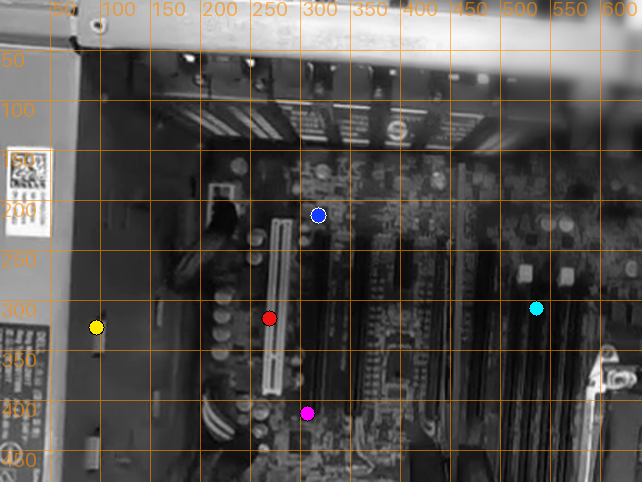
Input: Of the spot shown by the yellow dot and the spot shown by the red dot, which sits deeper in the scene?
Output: When the spot shown by the yellow dot and the spot shown by the red dot are compared by camera distance, the farther is the spot shown by the red dot.
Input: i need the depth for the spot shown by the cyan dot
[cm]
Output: Seen from the camera, the spot shown by the cyan dot lies at a depth of 33.8 cm.
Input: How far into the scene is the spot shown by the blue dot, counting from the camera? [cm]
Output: The spot shown by the blue dot is at a depth of 34.9 cm.
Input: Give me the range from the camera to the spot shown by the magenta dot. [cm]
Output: Measured from the camera, the spot shown by the magenta dot is 34.7 cm away.
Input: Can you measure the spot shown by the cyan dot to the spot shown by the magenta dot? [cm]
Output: The actual distance between the spot shown by the cyan dot and the spot shown by the magenta dot is close to 12.7 cm.
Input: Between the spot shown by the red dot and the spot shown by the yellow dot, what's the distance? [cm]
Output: The segment joining the spot shown by the red dot and the spot shown by the yellow dot has a length of 11.8 cm.
